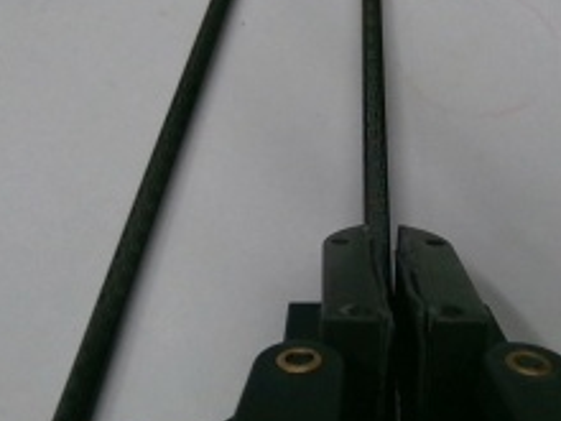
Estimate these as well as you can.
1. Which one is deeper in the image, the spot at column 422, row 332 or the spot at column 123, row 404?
The spot at column 123, row 404
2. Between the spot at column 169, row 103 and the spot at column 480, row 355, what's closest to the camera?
The spot at column 480, row 355
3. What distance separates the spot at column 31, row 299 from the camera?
About 0.125m
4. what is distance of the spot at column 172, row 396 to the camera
About 0.112m
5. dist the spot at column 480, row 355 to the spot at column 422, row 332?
About 0.008m
